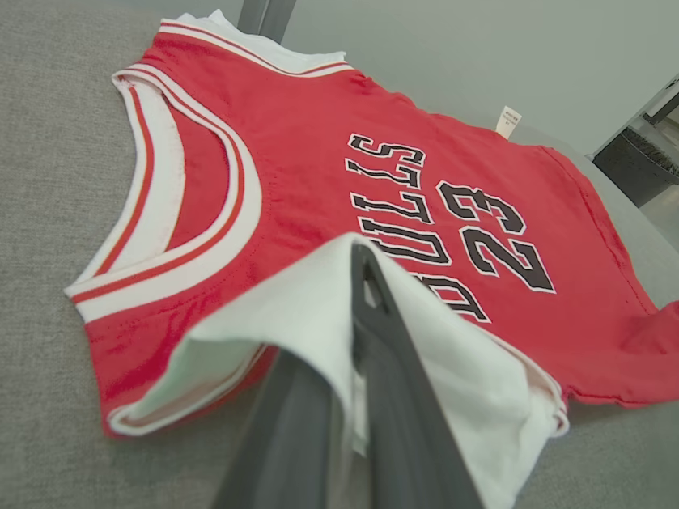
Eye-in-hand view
distance between the surface at (184, 296) and the garment at (319, 167): 124 mm.
depth at the garment at (319, 167): 247 mm.
closest between the surface at (612, 412) and the surface at (28, 309): The surface at (28, 309).
the surface at (388, 143) depth estimate: 304 mm.
